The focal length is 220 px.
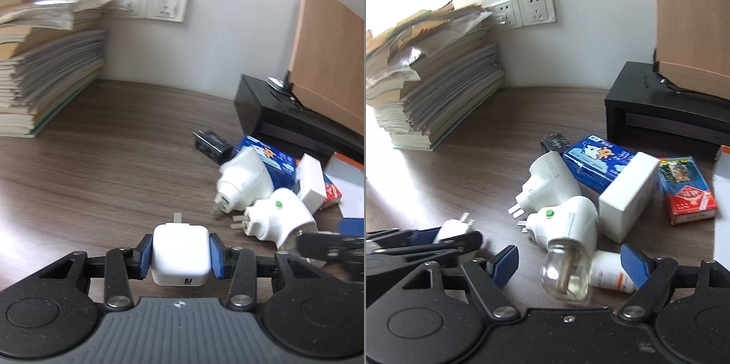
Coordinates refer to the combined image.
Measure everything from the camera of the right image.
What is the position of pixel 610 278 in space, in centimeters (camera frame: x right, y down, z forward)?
(4.9, 7.7, 15.9)

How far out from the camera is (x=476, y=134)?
16.46 inches

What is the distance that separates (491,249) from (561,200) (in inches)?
3.82

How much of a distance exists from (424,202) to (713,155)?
45.7 centimetres

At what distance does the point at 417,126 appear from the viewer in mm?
371

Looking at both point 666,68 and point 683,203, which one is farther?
point 666,68

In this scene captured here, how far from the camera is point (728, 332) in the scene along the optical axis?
32 millimetres

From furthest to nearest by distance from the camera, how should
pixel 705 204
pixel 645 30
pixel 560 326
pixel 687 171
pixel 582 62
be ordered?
pixel 582 62, pixel 645 30, pixel 687 171, pixel 705 204, pixel 560 326

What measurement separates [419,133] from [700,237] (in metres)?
0.49

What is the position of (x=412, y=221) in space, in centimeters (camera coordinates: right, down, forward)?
(-21.3, 5.8, 29.2)

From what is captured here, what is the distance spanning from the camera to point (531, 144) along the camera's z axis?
35.4 cm

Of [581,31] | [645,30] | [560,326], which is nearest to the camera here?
[560,326]

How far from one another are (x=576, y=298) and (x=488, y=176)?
220 mm

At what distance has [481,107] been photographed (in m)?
0.51

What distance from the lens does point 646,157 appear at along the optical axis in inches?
7.98

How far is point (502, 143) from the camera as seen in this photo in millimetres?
375

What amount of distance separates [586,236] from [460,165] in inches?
10.50

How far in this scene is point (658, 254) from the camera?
7.44 inches

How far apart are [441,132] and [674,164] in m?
0.44

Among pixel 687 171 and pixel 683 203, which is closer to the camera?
pixel 683 203

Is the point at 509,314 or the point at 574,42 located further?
the point at 574,42

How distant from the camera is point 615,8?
321mm

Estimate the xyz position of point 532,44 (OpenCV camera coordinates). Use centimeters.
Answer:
(-4.5, -33.4, 45.8)
